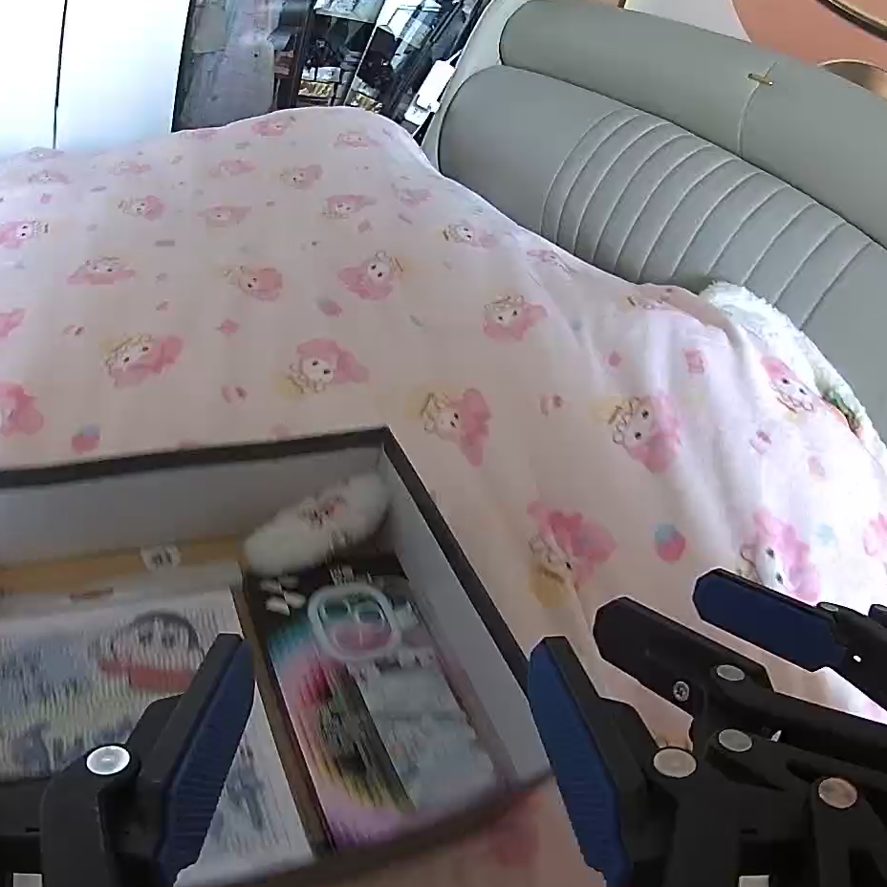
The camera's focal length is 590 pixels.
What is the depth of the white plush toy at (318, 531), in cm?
41.6
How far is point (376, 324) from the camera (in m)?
0.68
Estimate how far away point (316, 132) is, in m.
1.03
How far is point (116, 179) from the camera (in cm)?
85.9
